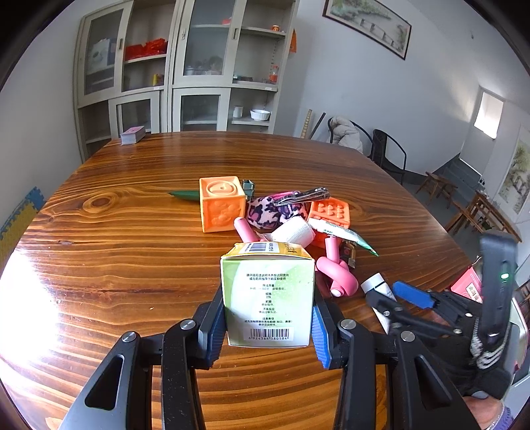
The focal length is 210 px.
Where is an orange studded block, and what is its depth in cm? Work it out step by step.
Position in the image: (223, 199)
Opposite edges: (200, 205), (245, 202)
Size in the image = sqrt((245 - 200)^2 + (205 - 202)^2) = 45 px
True size ≈ 5.4 cm
Depth = focal length * true size / size in the image = 210 * 5.4 / 45 = 25.2 cm
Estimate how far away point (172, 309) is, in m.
0.172
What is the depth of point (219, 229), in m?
0.258
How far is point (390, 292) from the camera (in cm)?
19.4
